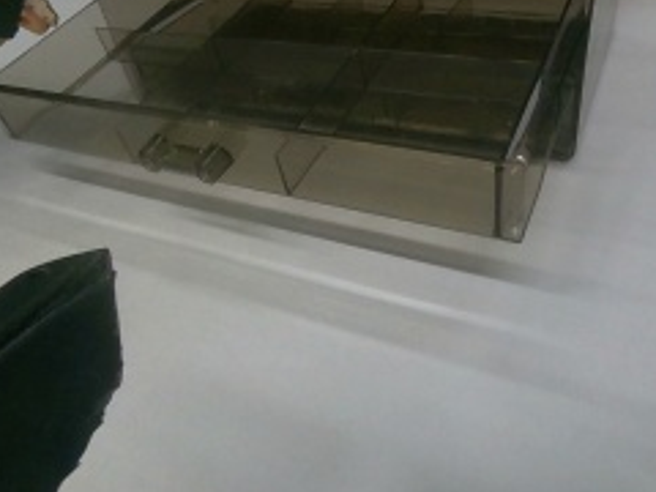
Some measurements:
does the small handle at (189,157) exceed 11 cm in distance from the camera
yes
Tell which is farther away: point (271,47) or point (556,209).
point (271,47)
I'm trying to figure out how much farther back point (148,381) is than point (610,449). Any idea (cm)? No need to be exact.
approximately 4 cm
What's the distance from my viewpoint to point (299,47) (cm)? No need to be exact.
approximately 26 cm
